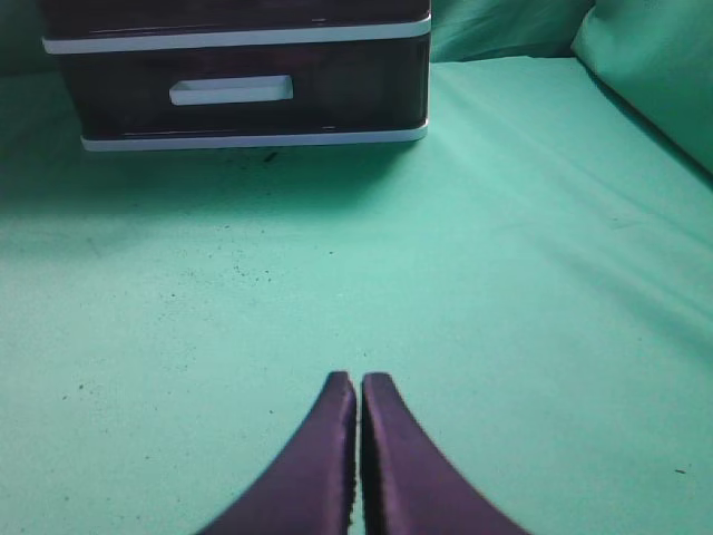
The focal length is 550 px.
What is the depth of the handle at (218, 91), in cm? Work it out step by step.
True span: about 9.9 cm
Endpoints: (169, 94), (292, 87)
Span in pixels = sqrt((292 - 169)^2 + (94 - 87)^2) = 123 px
Distance from the camera = focal length * true span / span in pixels = 550 * 9.9 / 123 = 44.3 cm
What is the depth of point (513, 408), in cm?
25.9
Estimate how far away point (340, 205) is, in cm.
40.7
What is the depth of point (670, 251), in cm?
34.0
